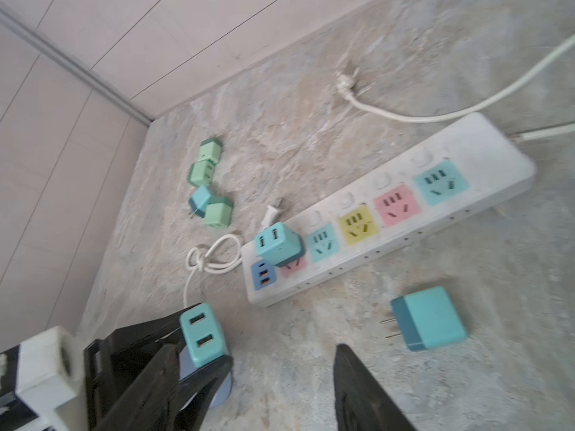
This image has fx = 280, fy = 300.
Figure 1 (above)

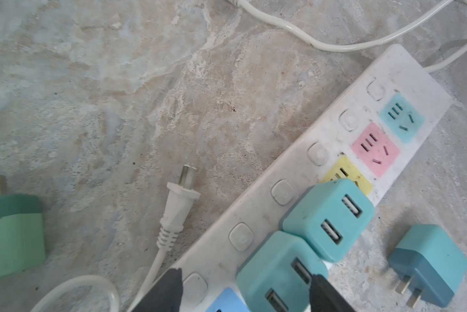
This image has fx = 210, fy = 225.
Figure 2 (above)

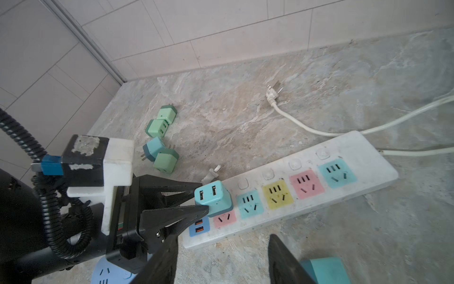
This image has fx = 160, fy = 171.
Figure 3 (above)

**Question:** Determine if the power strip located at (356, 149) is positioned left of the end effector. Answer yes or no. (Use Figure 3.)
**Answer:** No.

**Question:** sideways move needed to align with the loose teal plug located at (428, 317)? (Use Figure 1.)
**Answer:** 14.9 cm to the right.

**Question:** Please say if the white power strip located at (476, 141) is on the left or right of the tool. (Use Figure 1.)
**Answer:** Right.

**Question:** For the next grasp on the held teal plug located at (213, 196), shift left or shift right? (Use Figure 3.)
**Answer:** Left.

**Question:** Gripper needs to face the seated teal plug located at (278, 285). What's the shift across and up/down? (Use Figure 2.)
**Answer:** 1.4 cm to the right, then 1.0 cm down.

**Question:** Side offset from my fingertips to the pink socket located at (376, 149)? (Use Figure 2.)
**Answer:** 10.5 cm to the right.

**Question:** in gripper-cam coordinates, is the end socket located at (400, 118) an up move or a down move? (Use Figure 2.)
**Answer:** Up.

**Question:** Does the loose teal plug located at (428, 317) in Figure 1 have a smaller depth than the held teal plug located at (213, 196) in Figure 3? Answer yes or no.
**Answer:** No.

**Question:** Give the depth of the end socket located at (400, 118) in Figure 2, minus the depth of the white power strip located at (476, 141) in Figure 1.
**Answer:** -7.4 cm.

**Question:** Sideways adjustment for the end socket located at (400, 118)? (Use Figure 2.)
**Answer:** 13.4 cm to the right.

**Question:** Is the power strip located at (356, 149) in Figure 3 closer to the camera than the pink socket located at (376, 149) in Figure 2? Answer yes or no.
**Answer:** No.

